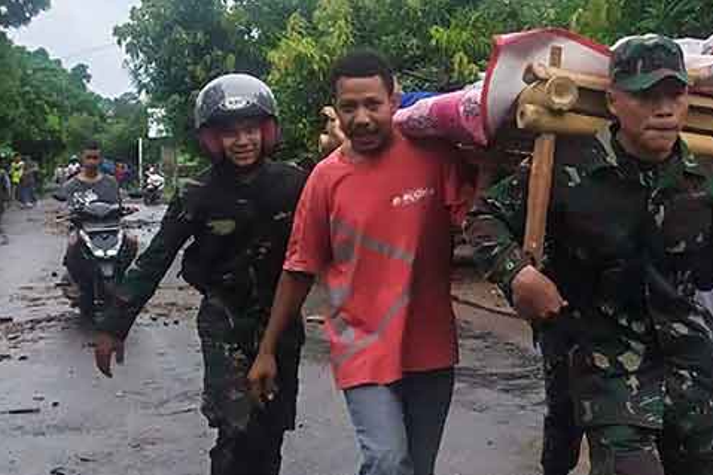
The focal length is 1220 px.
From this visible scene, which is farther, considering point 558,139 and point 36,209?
point 36,209

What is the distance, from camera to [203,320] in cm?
438

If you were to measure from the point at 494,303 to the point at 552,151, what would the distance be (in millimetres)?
9769

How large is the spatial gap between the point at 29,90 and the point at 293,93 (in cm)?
3277

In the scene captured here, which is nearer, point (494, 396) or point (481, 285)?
point (494, 396)

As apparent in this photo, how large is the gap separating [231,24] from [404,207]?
56.9ft

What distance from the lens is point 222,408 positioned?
4235 mm

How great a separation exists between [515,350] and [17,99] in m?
35.1

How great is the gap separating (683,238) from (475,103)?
693 mm

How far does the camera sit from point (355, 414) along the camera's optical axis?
3.65m

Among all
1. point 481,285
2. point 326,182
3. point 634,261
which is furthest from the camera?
point 481,285

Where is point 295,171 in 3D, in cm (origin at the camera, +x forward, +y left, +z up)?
(443, 21, 23)

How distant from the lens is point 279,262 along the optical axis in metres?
4.33

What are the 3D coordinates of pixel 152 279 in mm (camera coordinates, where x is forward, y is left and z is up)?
(4374, 707, -148)

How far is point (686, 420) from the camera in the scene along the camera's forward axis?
3019 mm

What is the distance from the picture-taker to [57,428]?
732 centimetres

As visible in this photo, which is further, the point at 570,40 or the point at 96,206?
the point at 96,206

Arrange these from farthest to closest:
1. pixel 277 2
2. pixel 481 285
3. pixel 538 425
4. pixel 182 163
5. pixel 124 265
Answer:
1. pixel 182 163
2. pixel 277 2
3. pixel 481 285
4. pixel 124 265
5. pixel 538 425

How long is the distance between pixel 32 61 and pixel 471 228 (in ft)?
193

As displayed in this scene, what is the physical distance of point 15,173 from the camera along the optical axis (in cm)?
4562

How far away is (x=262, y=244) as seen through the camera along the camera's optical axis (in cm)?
429

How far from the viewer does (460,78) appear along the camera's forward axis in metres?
14.1

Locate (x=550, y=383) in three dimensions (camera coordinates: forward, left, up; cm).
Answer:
(429, -69, -52)
